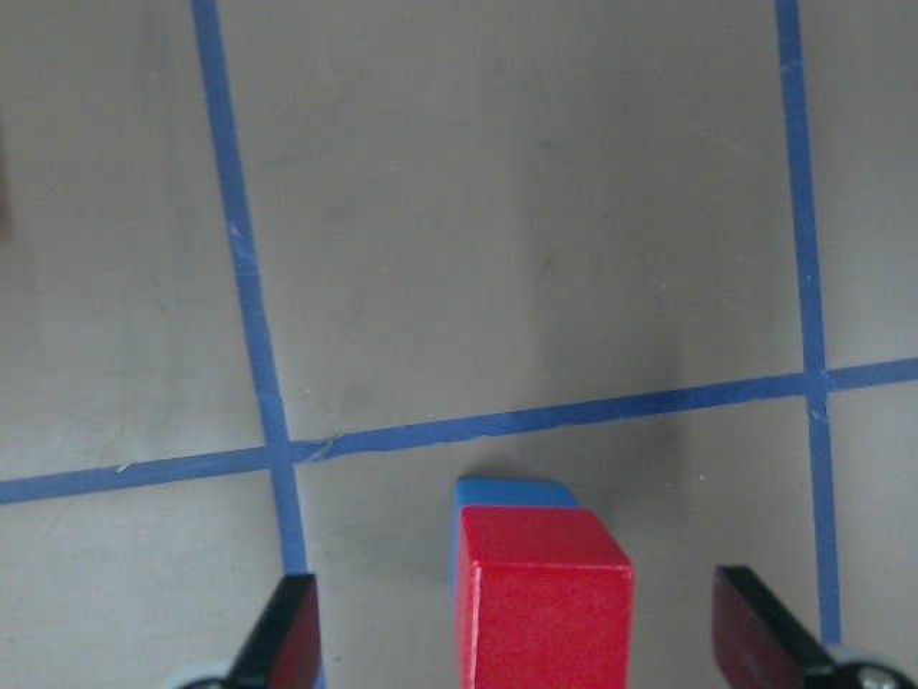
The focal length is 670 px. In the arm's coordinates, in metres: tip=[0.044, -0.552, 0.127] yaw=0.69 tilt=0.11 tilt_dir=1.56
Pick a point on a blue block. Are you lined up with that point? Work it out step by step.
Blue block: pixel (509, 494)
Spot straight below the gripper: (470, 471)
Gap right in the picture ≈ 0.014 m
Gap up in the picture ≈ -0.006 m
Picture right, in the arm's axes = (cos(yaw), sin(yaw)) = (cos(0.69), sin(0.69)) = (0.771, 0.637)
Picture up, in the arm's axes = (-sin(yaw), cos(yaw)) = (-0.637, 0.771)
Move = gap right * picture right + gap up * picture up = 0.014 * (0.771, 0.637) + (-0.006) * (-0.637, 0.771) = (0.015, 0.004) m
Target = tip + move = (0.044, -0.552) + (0.015, 0.004) = (0.059, -0.548) m
Length of the move = sqrt(0.015^2 + 0.004^2) = 0.016 m
Lined up (within 0.02 m)? 0.016 < 0.02, so yes
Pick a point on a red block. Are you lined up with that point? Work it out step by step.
Red block: pixel (542, 594)
Spot straight below the gripper: (470, 471)
Gap right in the picture ≈ 0.014 m
Gap up in the picture ≈ -0.018 m
Picture right, in the arm's axes = (cos(yaw), sin(yaw)) = (cos(0.69), sin(0.69)) = (0.771, 0.637)
Picture up, in the arm's axes = (-sin(yaw), cos(yaw)) = (-0.637, 0.771)
Move = gap right * picture right + gap up * picture up = 0.014 * (0.771, 0.637) + (-0.018) * (-0.637, 0.771) = (0.022, -0.005) m
Target = tip + move = (0.044, -0.552) + (0.022, -0.005) = (0.066, -0.557) m
Length of the move = sqrt(0.022^2 + (-0.005)^2) = 0.023 m
Lined up (within 0.02 m)? 0.023 >= 0.02, so no
